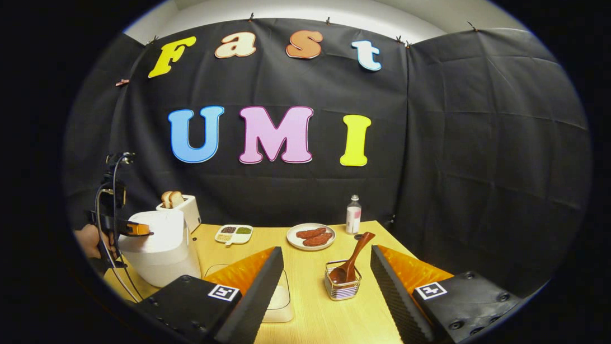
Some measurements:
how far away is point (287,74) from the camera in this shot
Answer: Judging by eye, point (287,74) is 31.4 in from the camera.
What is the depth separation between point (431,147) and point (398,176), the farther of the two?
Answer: The depth gap between point (431,147) and the farther point (398,176) is 7.1 in.
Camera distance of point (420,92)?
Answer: Seen from the camera, point (420,92) lies at a depth of 35.6 in.
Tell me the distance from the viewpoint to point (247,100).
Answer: The photo places point (247,100) at a depth of 30.9 in.
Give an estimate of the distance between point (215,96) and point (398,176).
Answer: distance from point (215,96) to point (398,176) is roughly 46.1 in
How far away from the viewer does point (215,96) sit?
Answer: Judging by eye, point (215,96) is 29.3 in from the camera.
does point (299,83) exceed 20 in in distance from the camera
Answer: Yep.
